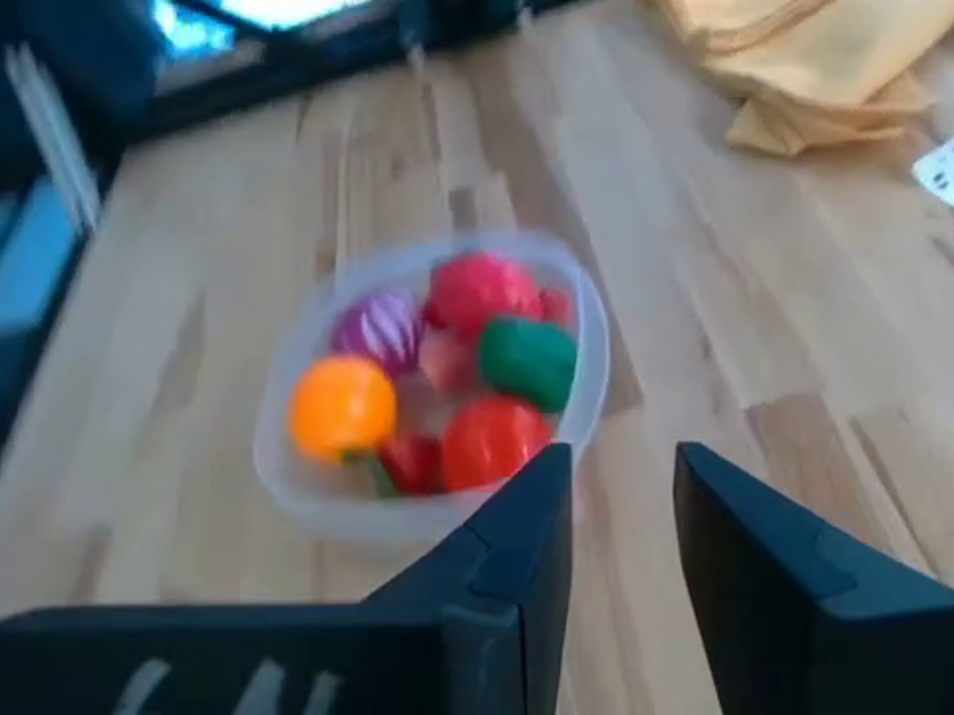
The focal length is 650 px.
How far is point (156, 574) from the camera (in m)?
0.332
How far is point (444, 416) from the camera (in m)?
0.349
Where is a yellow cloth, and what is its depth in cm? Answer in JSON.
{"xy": [819, 58], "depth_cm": 44.9}
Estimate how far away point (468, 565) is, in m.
0.065
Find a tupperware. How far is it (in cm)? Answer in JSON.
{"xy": [591, 332], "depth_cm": 34.0}
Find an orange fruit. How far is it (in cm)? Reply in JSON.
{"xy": [342, 404], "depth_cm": 30.9}
